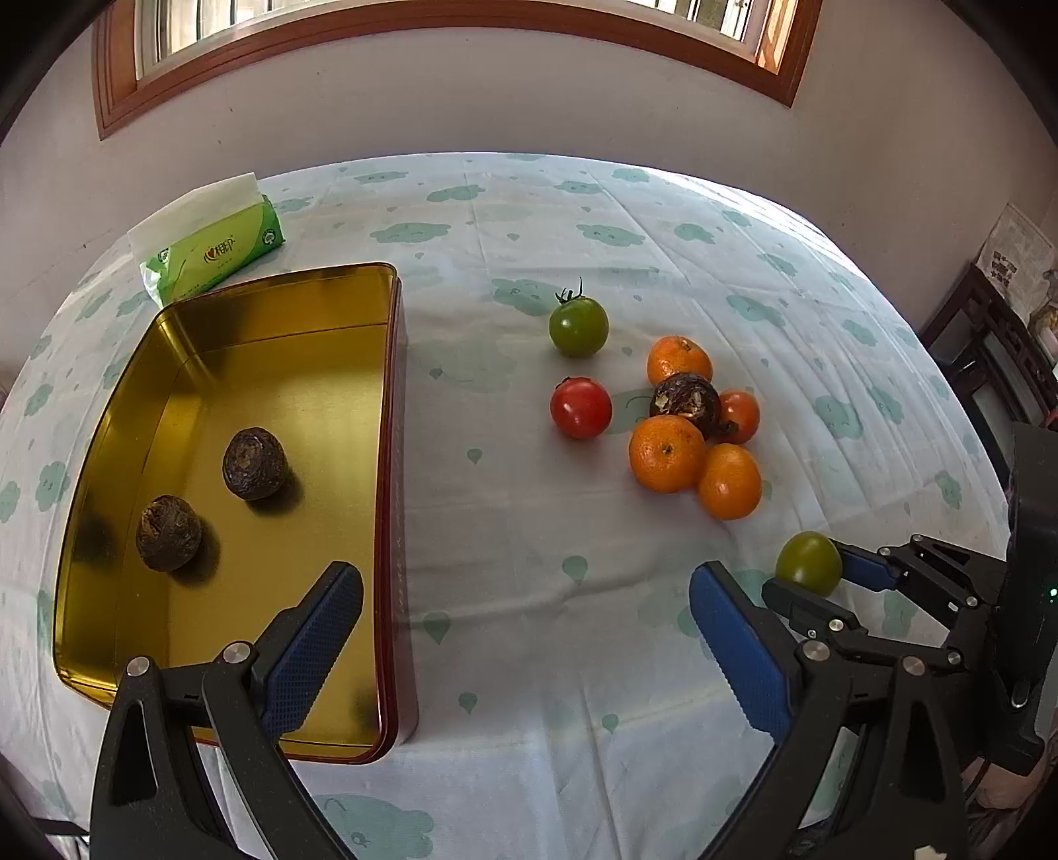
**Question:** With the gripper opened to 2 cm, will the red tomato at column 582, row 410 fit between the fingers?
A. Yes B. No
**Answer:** B

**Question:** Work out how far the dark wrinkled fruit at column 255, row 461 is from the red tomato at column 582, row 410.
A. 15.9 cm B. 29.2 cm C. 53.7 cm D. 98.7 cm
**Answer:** A

